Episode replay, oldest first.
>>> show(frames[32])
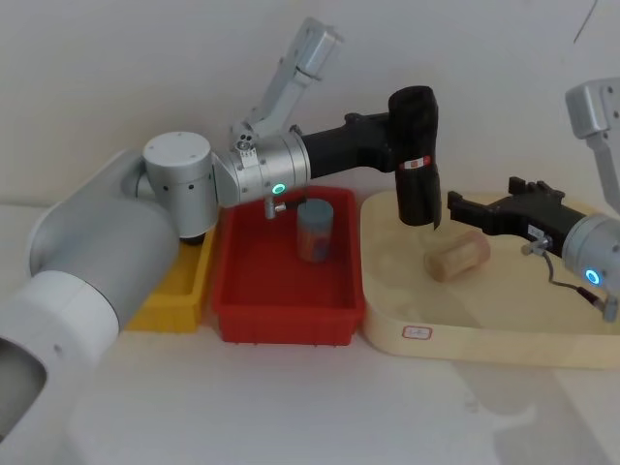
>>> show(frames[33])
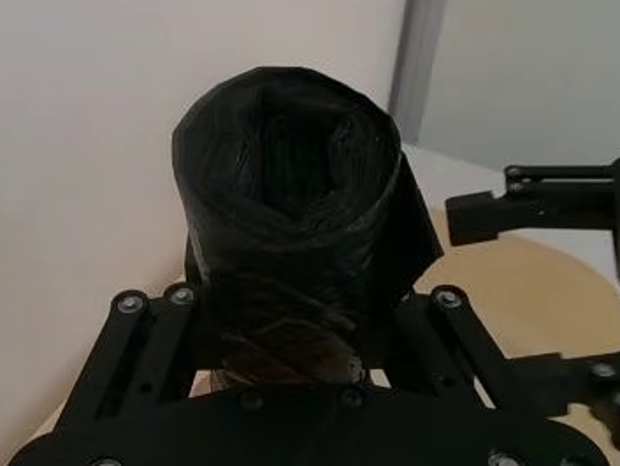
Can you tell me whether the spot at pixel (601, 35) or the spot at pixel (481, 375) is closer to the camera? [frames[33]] spot at pixel (481, 375)
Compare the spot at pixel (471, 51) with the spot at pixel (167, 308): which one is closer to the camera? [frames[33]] spot at pixel (167, 308)
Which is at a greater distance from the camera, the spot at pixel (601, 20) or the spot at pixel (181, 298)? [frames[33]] spot at pixel (601, 20)
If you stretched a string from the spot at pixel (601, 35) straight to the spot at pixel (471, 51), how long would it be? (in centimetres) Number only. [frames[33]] 12.9
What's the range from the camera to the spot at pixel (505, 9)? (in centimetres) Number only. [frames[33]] 71.9
